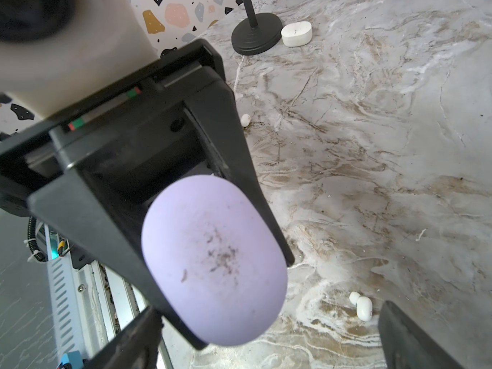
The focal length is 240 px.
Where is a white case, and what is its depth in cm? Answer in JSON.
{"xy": [296, 35], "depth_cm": 46.1}
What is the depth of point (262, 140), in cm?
39.6
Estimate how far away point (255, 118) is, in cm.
42.2
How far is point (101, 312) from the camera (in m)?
0.327
